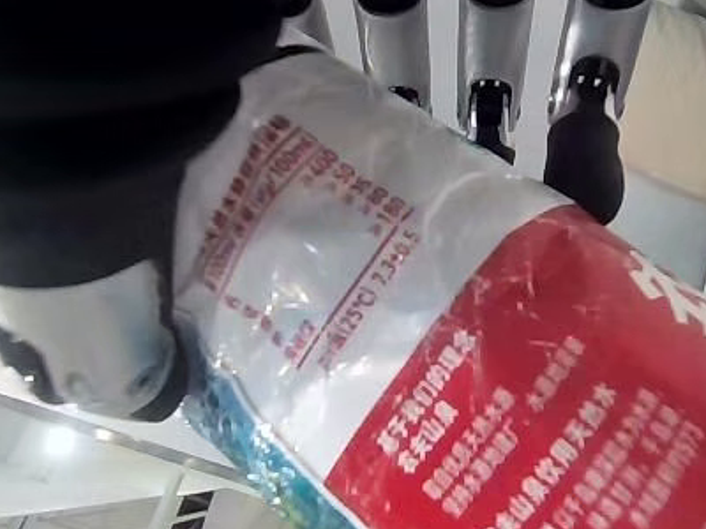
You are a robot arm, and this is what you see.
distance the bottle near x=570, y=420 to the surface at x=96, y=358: 62 mm
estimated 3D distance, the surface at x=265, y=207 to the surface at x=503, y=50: 85 mm
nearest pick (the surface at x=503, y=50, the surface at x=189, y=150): the surface at x=189, y=150
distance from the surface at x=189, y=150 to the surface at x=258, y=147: 13 mm
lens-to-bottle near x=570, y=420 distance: 61 mm
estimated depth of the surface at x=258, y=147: 77 mm
